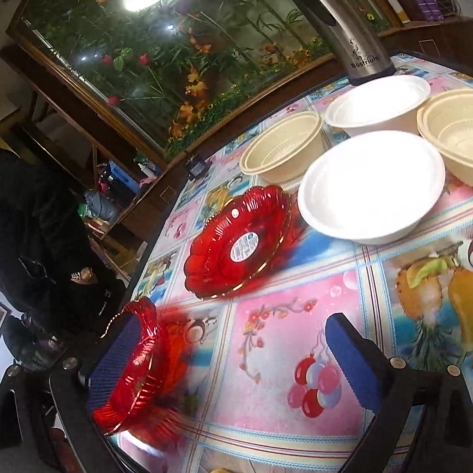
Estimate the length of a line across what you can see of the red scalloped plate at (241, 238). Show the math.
Physical size: about 15.8 cm
Opposite edges: (196, 295), (280, 187)
Size in pixels = sqrt((280 - 196)^2 + (295 - 187)^2) = 137 px
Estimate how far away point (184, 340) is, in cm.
25.8
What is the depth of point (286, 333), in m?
0.179
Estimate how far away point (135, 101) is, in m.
1.235
